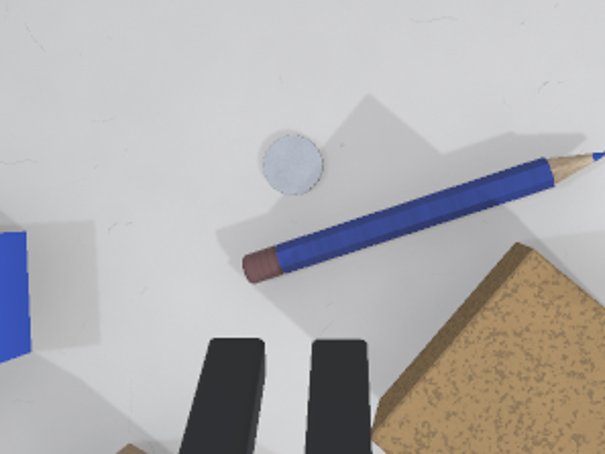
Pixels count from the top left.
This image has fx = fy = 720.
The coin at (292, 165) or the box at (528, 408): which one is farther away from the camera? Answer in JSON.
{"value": "coin"}
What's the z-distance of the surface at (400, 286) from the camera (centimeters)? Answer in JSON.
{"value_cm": 25.0}
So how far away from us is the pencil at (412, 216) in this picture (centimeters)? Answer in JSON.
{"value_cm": 23.9}
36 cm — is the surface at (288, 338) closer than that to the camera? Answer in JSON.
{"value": true}
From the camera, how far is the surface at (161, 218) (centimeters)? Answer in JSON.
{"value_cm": 26.4}
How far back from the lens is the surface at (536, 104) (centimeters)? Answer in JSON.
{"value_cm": 24.0}
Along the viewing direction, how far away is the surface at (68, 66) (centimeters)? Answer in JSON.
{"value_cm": 26.9}
